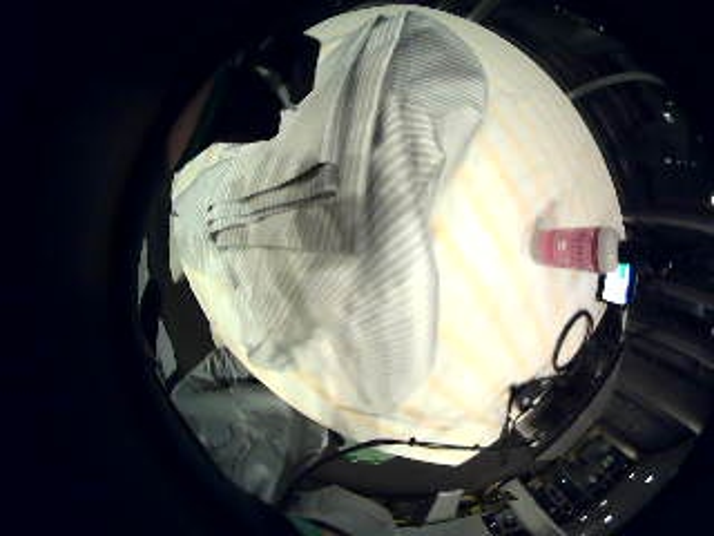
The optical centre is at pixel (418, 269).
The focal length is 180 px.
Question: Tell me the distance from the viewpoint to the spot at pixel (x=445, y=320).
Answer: 227 millimeters

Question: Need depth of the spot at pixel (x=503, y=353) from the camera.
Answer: 255 millimeters

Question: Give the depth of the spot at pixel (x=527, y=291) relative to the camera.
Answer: 248 millimeters

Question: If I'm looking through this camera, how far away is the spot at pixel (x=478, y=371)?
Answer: 250 millimeters

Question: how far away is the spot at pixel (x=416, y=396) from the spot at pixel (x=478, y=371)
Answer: 104 millimeters

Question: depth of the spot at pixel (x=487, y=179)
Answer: 218 millimeters

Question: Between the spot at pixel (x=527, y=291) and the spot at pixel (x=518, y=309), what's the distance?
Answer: 31 millimeters

